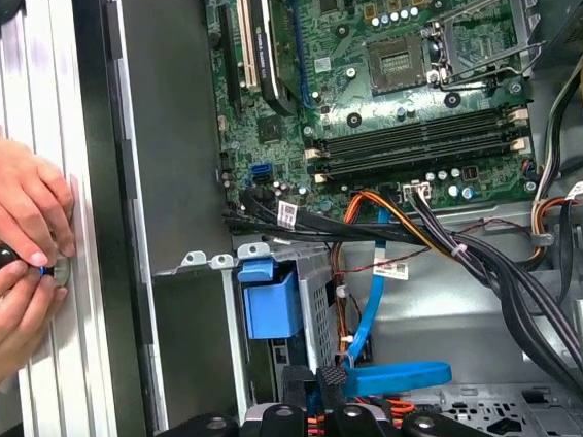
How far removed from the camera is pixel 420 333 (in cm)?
33.0

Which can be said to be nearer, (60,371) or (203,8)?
(203,8)

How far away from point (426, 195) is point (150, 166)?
0.621 feet

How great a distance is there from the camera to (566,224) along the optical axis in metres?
0.230

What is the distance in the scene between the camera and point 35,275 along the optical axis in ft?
1.304

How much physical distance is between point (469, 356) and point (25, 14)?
1.908 feet

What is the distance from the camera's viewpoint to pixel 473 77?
0.298 m

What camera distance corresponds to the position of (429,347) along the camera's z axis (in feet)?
1.077

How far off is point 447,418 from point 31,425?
50.9cm

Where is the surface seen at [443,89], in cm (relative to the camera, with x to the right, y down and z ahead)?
(11.5, -9.8, 31.2)

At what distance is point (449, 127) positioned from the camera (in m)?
0.305

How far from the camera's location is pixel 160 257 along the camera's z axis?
226 mm

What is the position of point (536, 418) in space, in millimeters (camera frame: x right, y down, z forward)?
(159, 130, 262)

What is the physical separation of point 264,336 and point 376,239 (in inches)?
4.39

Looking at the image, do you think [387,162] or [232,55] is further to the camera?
[232,55]

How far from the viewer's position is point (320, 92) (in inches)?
13.44

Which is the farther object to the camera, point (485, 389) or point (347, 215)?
point (485, 389)
